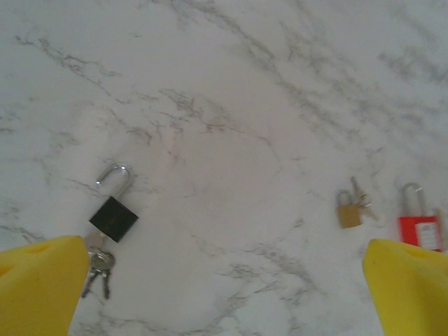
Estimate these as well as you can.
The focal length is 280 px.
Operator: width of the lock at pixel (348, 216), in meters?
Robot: around 0.025 m
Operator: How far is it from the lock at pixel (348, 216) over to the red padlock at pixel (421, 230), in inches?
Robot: around 3.6 in
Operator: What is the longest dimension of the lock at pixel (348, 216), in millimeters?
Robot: around 44 mm
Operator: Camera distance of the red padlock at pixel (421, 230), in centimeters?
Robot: around 31.4 cm
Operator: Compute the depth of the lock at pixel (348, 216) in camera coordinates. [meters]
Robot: around 0.304 m
